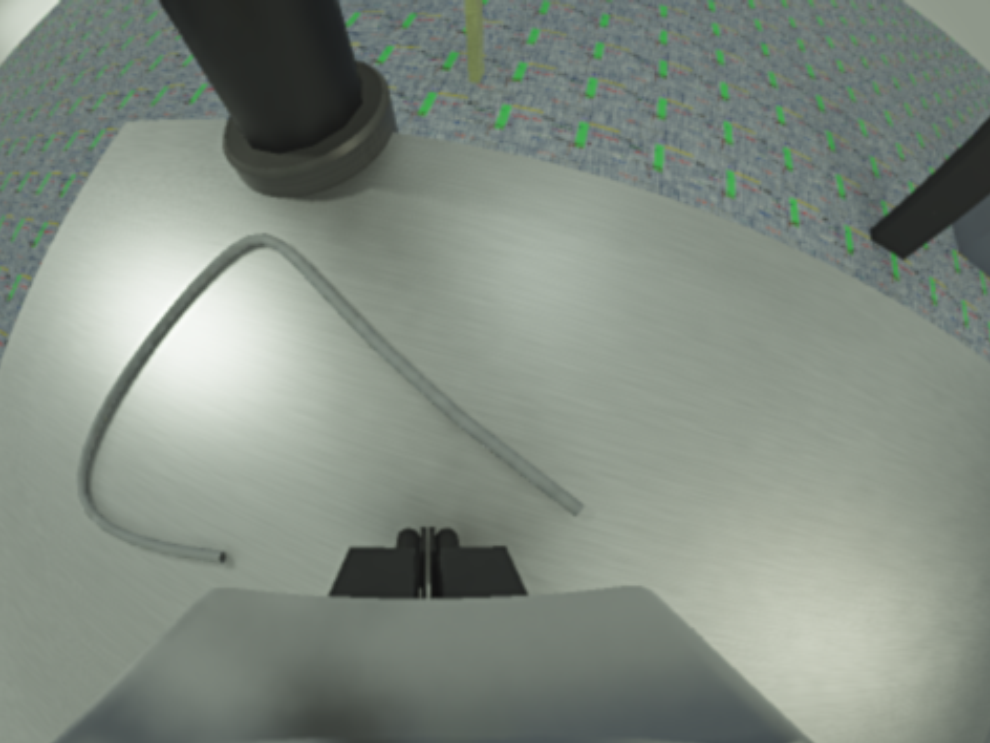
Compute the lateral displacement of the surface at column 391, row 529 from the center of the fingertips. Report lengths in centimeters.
1.3 cm left
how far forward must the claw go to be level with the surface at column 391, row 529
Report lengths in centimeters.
around 1.6 cm
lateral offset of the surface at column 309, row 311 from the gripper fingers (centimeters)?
5.0 cm left
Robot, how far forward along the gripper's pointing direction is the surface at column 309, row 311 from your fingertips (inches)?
around 1.7 in
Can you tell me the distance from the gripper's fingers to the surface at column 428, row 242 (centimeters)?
around 12.3 cm
